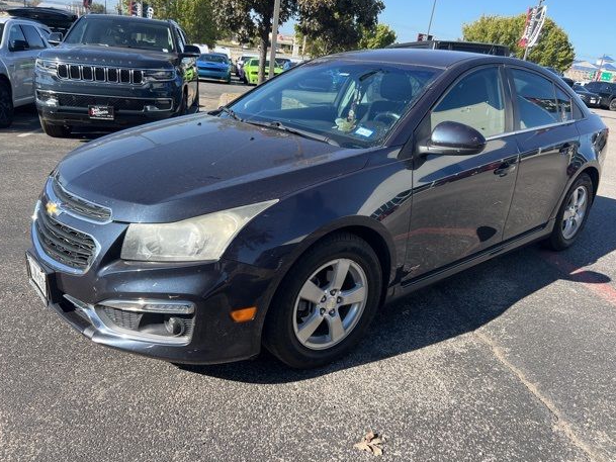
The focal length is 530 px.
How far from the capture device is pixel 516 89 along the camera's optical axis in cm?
385

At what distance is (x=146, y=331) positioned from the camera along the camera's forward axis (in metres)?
2.43

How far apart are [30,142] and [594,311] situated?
7.64 metres

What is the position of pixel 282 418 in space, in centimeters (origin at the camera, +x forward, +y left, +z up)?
(249, 12, -88)

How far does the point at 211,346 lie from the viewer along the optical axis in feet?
7.95

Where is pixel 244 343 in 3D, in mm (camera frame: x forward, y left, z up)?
(2486, 298, -526)

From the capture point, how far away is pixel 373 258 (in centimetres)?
287

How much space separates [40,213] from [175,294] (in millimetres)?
1108

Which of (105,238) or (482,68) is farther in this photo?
(482,68)

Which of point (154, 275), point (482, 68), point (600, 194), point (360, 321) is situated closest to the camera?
point (154, 275)

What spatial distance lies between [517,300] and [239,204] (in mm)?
2512

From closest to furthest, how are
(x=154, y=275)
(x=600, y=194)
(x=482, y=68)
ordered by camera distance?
(x=154, y=275) < (x=482, y=68) < (x=600, y=194)

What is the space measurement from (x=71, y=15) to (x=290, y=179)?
17.9m

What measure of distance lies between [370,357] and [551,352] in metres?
1.17

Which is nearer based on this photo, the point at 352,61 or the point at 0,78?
the point at 352,61

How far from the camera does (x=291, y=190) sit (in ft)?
8.21

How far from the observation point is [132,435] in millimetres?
2321

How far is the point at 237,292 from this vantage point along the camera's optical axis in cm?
235

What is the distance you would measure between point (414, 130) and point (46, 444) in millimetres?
2387

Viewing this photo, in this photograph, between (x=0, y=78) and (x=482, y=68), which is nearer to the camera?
(x=482, y=68)

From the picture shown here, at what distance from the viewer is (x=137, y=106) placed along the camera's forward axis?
7.05m

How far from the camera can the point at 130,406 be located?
8.18 ft

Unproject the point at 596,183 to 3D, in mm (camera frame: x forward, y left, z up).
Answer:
(5076, -2778, 458)
